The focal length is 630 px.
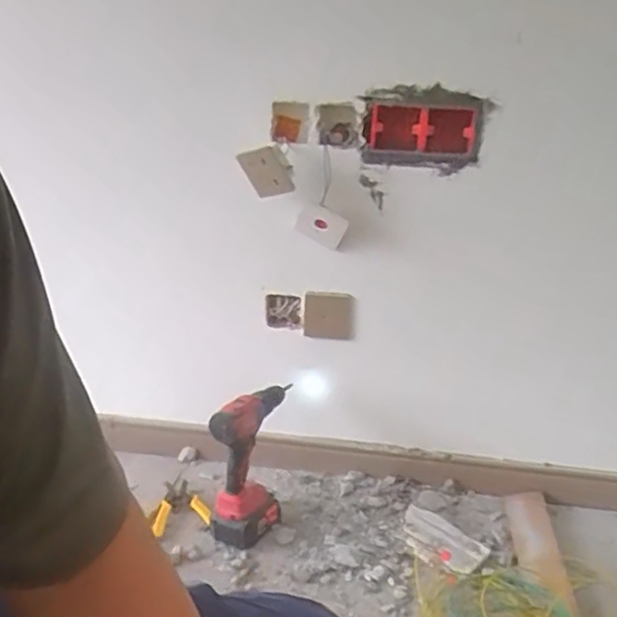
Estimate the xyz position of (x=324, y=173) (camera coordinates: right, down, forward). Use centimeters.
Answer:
(3.0, -25.2, 116.4)

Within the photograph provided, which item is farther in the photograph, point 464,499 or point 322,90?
point 464,499

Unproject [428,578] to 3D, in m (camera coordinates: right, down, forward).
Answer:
(0.194, 0.439, 1.016)

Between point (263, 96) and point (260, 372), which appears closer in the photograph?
point (263, 96)

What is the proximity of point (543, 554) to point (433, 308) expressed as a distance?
45.6cm

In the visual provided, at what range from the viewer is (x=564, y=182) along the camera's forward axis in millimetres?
1092

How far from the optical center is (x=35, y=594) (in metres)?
0.322

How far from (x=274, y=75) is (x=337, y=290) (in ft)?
1.320

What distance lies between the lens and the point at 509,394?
4.037ft

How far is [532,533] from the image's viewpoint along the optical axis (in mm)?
1128

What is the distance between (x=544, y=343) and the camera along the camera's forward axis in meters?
1.244

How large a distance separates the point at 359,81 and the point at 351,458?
2.379 ft

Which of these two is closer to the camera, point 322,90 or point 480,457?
point 322,90

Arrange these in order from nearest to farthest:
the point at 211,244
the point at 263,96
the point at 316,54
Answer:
the point at 316,54, the point at 263,96, the point at 211,244

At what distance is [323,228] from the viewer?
113.4 centimetres

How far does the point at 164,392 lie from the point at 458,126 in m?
0.783

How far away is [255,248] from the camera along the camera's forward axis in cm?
121.4

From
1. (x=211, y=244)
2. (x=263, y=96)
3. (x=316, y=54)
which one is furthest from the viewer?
(x=211, y=244)

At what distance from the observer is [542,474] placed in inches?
46.66

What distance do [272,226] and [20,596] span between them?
0.919m

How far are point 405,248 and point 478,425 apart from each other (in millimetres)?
378

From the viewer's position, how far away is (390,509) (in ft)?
3.862

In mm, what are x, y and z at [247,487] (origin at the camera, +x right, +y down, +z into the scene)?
(-108, 313, 1094)
